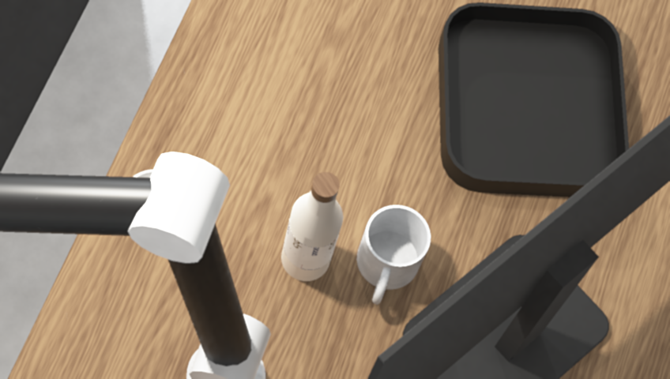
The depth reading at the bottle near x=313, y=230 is 1.81 m.
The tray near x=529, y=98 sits 2.08 m from the camera.
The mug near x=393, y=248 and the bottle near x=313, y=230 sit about 0.19 m from each other.
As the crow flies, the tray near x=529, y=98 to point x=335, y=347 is 0.43 m.
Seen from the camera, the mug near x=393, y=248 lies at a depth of 1.97 m.
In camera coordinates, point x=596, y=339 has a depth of 1.95 m.
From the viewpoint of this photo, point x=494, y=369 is 1.92 m away.
